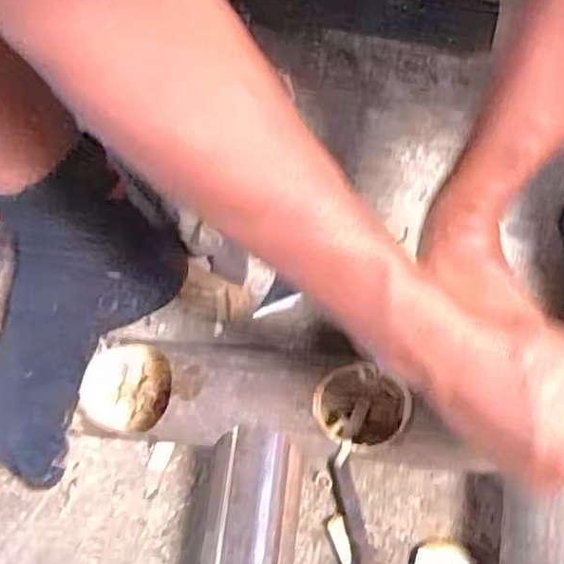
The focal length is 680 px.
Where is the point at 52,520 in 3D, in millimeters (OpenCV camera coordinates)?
(-174, 185, 533)

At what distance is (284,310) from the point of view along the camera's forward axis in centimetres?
55.5

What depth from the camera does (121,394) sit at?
0.537m

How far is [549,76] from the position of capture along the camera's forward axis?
334 mm

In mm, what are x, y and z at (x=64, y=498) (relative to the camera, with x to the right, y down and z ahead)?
(-166, 170, 537)

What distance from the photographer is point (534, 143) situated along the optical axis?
355 millimetres

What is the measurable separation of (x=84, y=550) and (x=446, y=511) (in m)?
0.277

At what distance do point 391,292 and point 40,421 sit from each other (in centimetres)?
26.7

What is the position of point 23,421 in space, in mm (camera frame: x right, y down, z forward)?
(-166, 92, 460)

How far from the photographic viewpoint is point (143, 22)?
0.937 ft

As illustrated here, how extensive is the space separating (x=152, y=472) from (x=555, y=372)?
345mm

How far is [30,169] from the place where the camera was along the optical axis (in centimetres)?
45.7

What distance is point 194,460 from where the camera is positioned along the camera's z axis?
0.535 metres

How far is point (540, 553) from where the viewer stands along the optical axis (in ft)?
1.339

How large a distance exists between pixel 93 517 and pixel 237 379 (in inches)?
6.69

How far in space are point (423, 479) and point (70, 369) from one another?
0.267 m

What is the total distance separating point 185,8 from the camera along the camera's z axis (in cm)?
29.7
